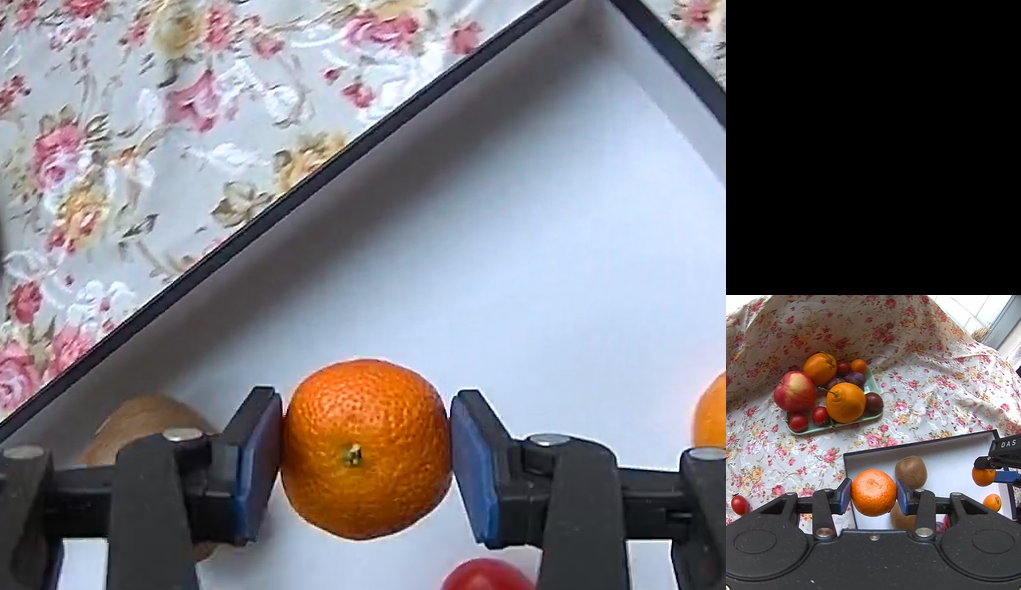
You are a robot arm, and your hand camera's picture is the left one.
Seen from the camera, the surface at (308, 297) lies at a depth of 25.3 cm.
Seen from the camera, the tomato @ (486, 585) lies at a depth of 21.6 cm.
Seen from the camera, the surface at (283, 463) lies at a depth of 13.1 cm.
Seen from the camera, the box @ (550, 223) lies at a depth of 24.5 cm.
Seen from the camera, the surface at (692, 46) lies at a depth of 24.5 cm.
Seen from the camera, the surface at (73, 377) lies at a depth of 23.0 cm.
